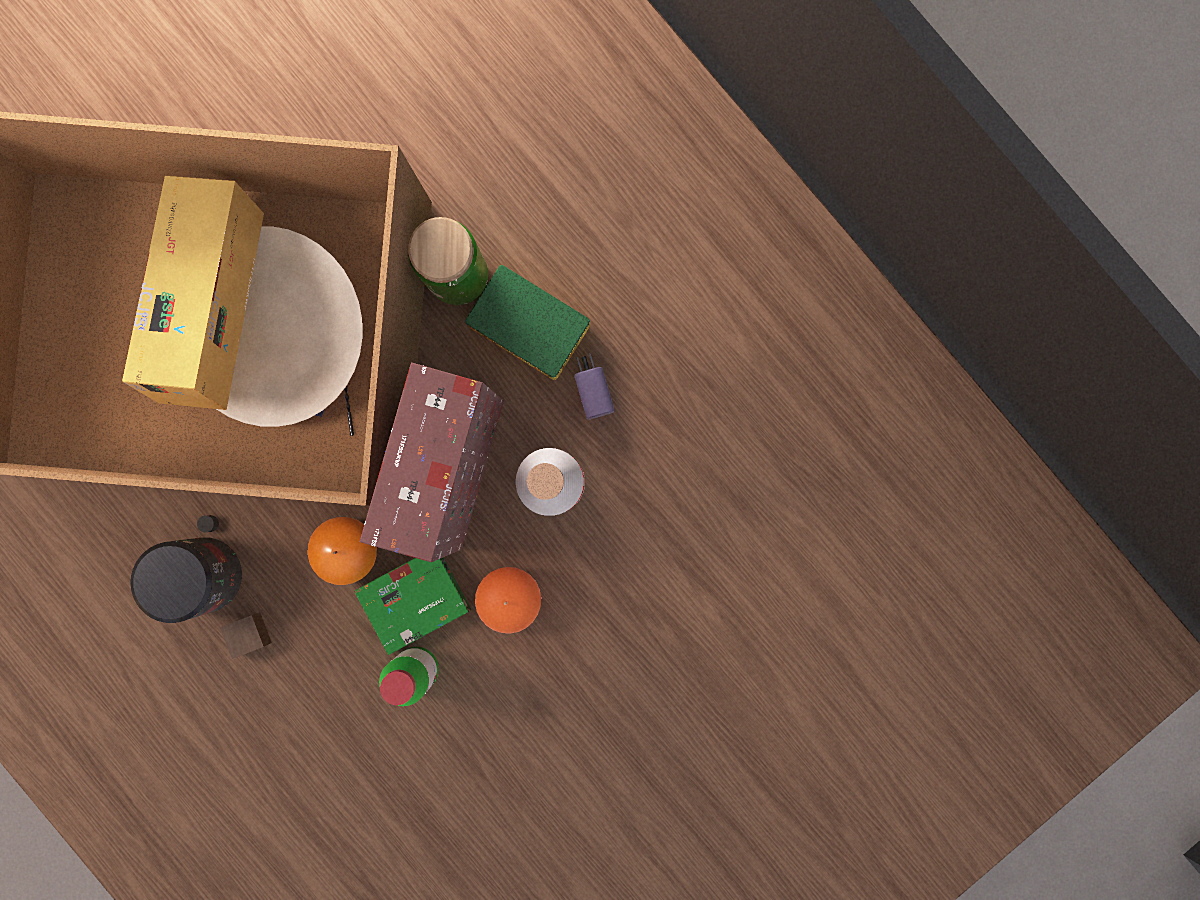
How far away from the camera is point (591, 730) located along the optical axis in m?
1.312

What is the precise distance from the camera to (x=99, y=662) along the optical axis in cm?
131.5

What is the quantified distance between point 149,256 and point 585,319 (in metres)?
0.403

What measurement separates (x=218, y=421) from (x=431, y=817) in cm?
44.3

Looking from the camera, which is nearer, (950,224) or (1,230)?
(950,224)

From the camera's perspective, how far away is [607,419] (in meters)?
1.321

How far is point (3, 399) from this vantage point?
1.298 metres

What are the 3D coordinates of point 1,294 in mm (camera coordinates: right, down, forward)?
(-572, -149, 1275)

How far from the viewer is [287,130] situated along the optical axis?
1.329 metres

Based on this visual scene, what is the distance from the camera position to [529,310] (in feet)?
4.229

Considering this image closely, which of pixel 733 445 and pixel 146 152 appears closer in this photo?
pixel 146 152

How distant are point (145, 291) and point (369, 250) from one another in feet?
0.763

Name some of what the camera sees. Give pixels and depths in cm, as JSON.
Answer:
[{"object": "box", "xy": [194, 293], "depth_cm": 117.3}, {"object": "can", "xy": [185, 579], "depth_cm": 120.7}]

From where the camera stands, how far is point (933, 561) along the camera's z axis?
1317 millimetres

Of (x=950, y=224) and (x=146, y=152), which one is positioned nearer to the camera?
(x=950, y=224)

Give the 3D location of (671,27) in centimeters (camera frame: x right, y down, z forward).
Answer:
(7.1, -42.2, 133.3)

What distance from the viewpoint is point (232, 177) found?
4.152 feet

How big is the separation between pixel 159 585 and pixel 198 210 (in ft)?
1.113
